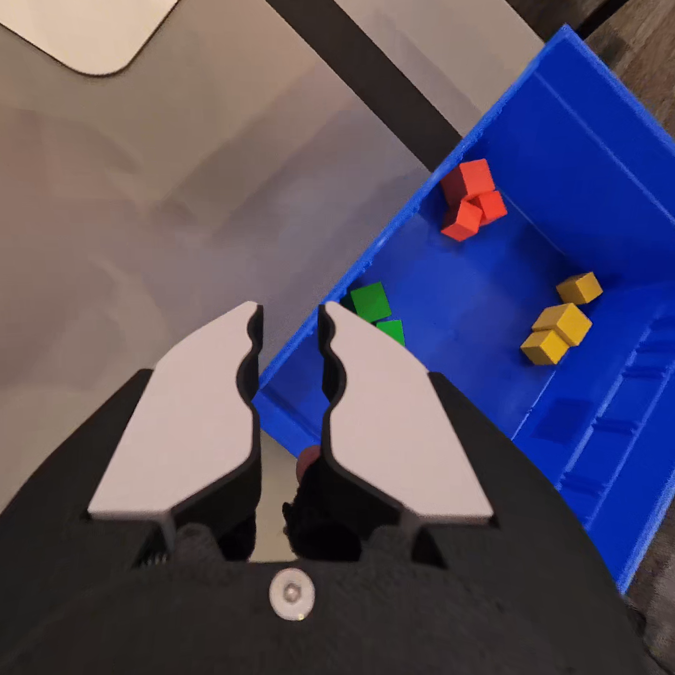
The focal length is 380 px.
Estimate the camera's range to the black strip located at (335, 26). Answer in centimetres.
30.8 cm.

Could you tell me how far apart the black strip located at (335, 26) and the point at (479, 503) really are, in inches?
14.7 in.

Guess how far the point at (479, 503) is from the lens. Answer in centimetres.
6.9 cm.

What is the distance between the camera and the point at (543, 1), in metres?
1.786 m.

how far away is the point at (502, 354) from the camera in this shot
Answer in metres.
0.329 m.

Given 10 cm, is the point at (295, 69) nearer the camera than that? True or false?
False.

